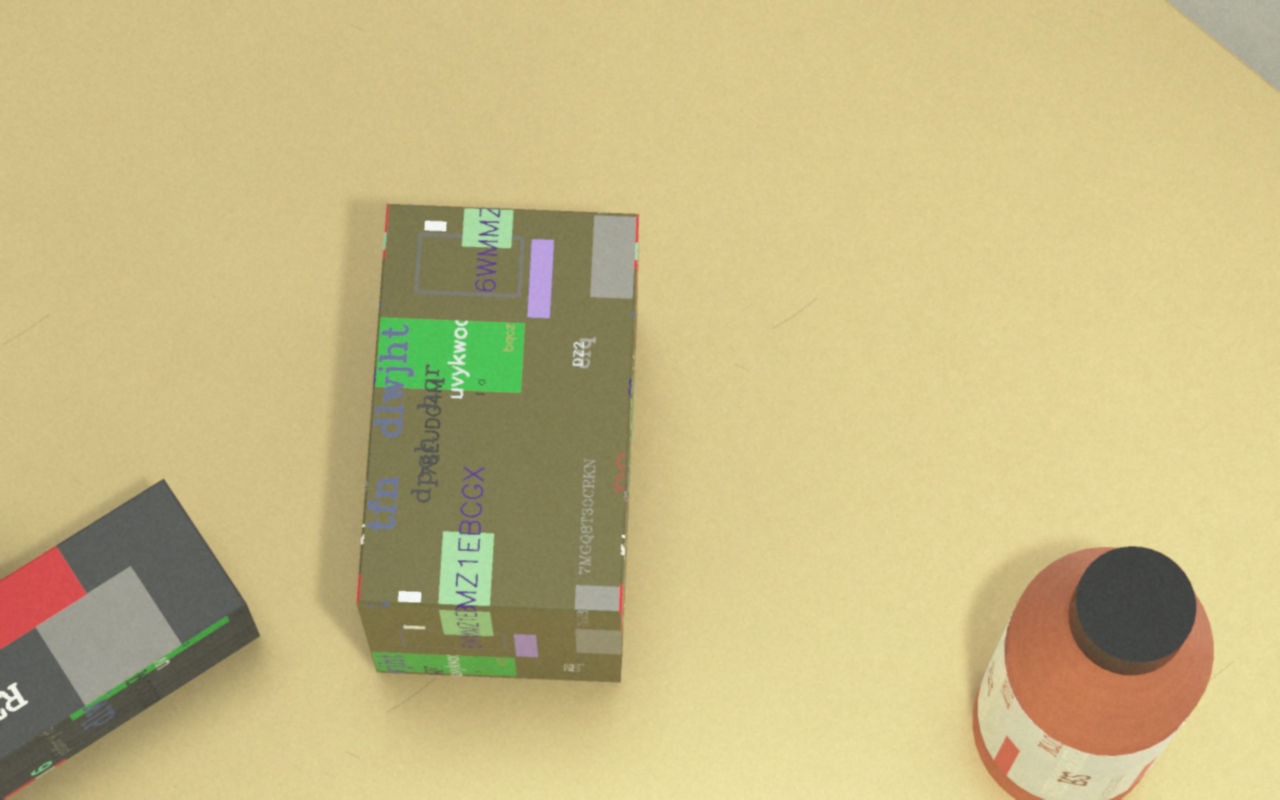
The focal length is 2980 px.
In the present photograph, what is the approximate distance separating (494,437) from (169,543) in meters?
0.101

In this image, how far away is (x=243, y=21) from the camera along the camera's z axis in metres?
0.934

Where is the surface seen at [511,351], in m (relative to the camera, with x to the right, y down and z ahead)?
(-0.035, -0.013, 0.818)

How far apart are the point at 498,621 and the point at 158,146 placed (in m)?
0.210

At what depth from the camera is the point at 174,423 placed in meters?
0.888

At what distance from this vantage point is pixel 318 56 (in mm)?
930

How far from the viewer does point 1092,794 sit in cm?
82.4

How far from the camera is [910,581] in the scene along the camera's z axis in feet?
2.865

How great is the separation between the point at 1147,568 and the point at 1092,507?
13.8 centimetres

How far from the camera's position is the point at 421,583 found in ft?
2.610

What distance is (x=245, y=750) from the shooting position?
2.804 ft

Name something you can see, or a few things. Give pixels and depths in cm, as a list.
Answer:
- box [500,443]: 80.9 cm

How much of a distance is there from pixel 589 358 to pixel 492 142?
127 millimetres

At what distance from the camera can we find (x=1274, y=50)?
1.042 meters

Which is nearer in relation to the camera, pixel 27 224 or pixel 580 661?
pixel 580 661

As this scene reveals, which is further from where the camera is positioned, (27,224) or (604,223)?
(27,224)

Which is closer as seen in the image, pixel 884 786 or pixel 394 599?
pixel 394 599

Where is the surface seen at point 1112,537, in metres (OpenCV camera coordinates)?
(0.139, 0.040, 0.878)
